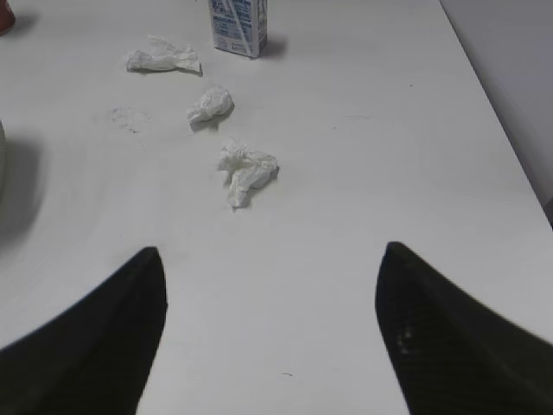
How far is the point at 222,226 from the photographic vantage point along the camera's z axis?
38.3 centimetres

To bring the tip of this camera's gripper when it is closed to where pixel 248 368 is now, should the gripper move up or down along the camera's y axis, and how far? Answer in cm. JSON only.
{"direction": "down", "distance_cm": 10.1}

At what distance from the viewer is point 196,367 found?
306mm

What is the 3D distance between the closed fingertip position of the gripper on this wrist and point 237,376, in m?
0.211

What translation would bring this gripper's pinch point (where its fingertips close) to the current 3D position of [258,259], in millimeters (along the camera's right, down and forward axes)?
(-16, 33, 240)

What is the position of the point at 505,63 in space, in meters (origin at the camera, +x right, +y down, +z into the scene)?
(0.263, -0.149, 0.497)

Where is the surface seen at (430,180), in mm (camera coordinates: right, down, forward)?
(149, -11, 417)

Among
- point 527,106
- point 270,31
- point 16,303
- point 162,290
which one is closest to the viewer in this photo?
point 162,290

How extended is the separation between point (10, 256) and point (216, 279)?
0.176 m

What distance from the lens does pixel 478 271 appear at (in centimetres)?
35.6

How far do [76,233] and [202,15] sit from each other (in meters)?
0.373

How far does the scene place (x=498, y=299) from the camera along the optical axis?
34.0 centimetres

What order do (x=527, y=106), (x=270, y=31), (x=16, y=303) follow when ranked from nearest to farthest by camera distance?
(x=16, y=303)
(x=527, y=106)
(x=270, y=31)

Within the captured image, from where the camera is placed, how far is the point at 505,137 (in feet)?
1.497

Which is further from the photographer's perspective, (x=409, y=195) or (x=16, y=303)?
(x=409, y=195)

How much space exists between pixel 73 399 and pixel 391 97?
1.577 ft

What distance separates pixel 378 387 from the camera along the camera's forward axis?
0.298 metres

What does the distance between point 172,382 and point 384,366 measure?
15.1 centimetres

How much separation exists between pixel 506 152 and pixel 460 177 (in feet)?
0.216

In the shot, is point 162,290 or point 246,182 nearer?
point 162,290

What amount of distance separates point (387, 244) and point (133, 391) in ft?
0.987

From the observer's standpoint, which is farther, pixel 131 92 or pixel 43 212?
pixel 131 92

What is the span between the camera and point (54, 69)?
0.526 m

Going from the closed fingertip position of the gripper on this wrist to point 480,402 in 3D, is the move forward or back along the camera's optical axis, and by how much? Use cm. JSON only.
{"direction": "back", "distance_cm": 5.3}

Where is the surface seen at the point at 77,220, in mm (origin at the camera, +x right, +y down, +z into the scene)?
(-181, 26, 385)

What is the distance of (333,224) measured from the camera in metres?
0.384

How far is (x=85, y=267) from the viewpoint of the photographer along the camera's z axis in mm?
355
